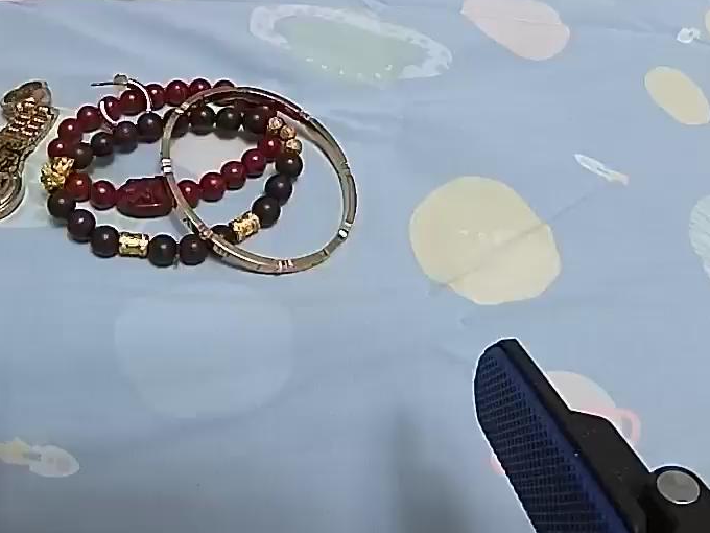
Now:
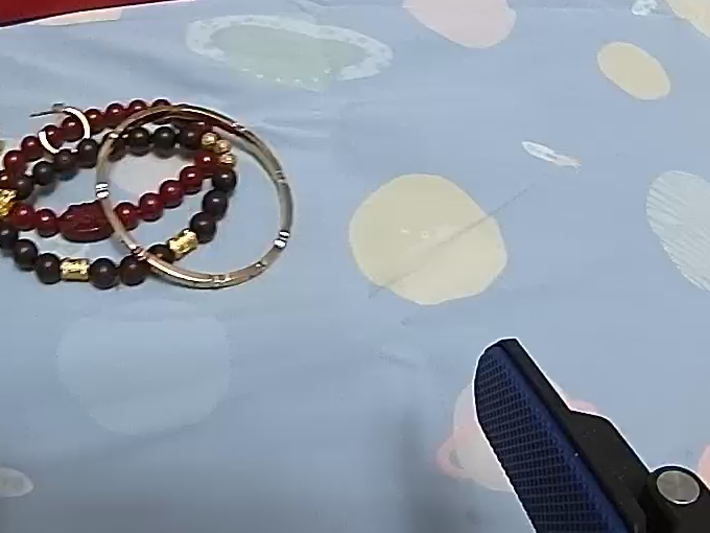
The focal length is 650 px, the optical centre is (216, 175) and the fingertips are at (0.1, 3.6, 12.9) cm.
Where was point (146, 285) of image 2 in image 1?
[206, 266]
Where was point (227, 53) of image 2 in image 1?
[290, 42]
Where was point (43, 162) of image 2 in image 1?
[102, 133]
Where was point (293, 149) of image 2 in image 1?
[357, 142]
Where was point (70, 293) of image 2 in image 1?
[125, 269]
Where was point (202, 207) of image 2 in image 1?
[265, 191]
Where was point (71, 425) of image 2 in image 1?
[120, 406]
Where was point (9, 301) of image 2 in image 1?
[61, 273]
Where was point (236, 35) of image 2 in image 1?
[299, 24]
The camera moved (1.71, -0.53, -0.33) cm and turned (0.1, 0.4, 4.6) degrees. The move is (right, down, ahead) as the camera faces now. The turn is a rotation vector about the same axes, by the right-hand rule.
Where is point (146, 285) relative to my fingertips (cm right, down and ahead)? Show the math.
Same point in image 1: (206, 266)
Lens distortion: small
Without the rotation = (206, 266) rotated by (-0.1, -0.4, -4.6) degrees = (209, 268)
Shift in x = 209 - 146 = 63 px
Pixels from centre = 209 - 216 = -7 px
Depth = (focal length · move right - pixels from centre · move ahead) / shift = (650 · 1.71 - (-7) · (-0.33)) / 63 = (1111.5 - 2.31) / 63 = 1109.19 / 63 = 17.6 cm
Right of the camera = (x - centre x) · depth / focal length = (146 - 216) · 17.6 / 650 = -1.9 cm
Down from the camera = (y - centre y) · depth / focal length = (285 - 175) · 17.6 / 650 = 3.0 cm
Offset = (right, down, depth) - fingertips = (-1.9, 3.0, 17.6) - (0.1, 3.6, 12.9) = (-2.0, -0.6, 4.7) cm
Between the fingers? no
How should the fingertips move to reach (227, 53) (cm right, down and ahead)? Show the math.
Same point in image 1: (290, 42)
Lens distortion: small
Without the rotation = (290, 42) rotated by (-0.1, -0.4, -4.6) degrees = (275, 38)
Shift in x = 275 - 227 = 48 px
Pixels from centre = 275 - 216 = 59 px
Depth = (focal length · move right - pixels from centre · move ahead) / shift = (650 · 1.71 - 59 · (-0.33)) / 48 = (1111.5 - (-19.47)) / 48 = 1130.97 / 48 = 23.6 cm
Right of the camera = (x - centre x) · depth / focal length = (227 - 216) · 23.6 / 650 = 0.4 cm
Down from the camera = (y - centre y) · depth / focal length = (53 - 175) · 23.6 / 650 = -4.4 cm
Offset = (right, down, depth) - fingertips = (0.4, -4.4, 23.6) - (0.1, 3.6, 12.9) = (0.3, -8.0, 10.7) cm
Between the fingers? no
